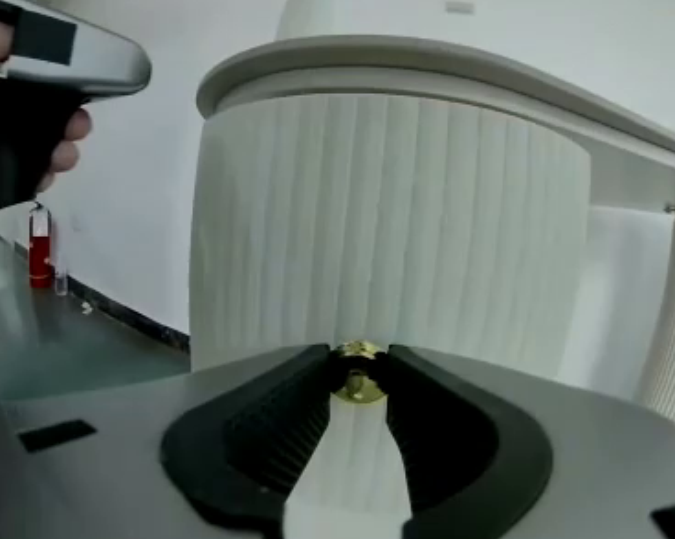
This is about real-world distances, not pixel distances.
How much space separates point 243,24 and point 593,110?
1.129 metres

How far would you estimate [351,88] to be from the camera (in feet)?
0.499

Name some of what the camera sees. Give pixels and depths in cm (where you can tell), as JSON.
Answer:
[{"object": "small brass knob", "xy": [360, 380], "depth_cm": 11.0}, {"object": "red fire extinguisher", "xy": [39, 246]}]

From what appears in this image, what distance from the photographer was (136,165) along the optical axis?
96.7 cm

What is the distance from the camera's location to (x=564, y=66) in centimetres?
51.9

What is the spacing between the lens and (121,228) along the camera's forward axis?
1.036 meters

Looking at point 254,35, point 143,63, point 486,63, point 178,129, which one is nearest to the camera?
point 143,63

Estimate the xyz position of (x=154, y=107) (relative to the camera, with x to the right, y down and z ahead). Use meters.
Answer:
(-0.766, -0.622, 0.904)

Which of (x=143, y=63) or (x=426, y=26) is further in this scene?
(x=426, y=26)

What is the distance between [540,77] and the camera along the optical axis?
4.73 inches

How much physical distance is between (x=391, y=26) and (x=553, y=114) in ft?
2.587

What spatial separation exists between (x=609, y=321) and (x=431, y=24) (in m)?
1.060

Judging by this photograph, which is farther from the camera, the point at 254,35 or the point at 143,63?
the point at 254,35

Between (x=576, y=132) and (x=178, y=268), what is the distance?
112.9cm

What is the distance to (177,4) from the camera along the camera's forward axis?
0.806 meters

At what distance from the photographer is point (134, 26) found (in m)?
0.886

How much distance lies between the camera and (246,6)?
73.0cm

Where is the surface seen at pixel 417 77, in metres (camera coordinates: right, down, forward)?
(0.049, -0.117, 0.140)
